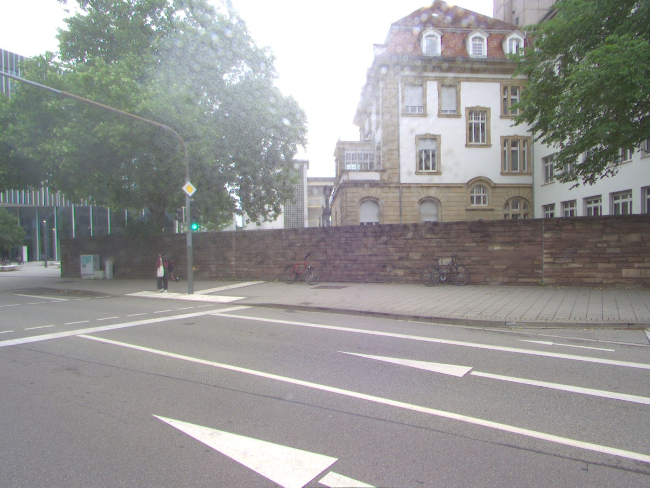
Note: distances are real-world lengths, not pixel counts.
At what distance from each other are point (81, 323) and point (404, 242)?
10.6 metres

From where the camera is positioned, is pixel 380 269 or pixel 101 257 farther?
pixel 101 257

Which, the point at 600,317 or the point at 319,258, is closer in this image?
the point at 600,317

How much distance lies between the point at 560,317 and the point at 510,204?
25.0 meters

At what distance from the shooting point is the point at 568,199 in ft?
87.3

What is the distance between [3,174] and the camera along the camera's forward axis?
18241 millimetres

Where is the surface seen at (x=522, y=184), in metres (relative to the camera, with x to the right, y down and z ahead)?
(15.59, -4.51, 30.69)

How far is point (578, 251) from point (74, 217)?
221ft

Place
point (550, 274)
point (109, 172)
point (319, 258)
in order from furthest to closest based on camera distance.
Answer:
point (109, 172), point (319, 258), point (550, 274)

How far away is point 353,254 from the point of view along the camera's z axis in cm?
1624

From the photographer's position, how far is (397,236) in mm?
15335

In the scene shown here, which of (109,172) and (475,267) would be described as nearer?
(475,267)

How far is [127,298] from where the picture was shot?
14556mm

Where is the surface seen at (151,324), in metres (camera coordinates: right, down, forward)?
(-3.74, 1.68, 8.86)

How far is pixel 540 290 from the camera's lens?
12.3m

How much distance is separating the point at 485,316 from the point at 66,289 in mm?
18549

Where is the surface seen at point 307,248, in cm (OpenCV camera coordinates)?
(-74, 17, 1725)

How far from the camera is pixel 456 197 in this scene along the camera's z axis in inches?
1206

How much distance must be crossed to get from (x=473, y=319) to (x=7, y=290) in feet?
65.9

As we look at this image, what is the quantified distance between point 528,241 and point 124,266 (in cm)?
2044

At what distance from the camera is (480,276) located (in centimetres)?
1400

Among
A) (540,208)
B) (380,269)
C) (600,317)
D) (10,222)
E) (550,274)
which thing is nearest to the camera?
(600,317)

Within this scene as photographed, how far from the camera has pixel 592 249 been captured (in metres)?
12.5
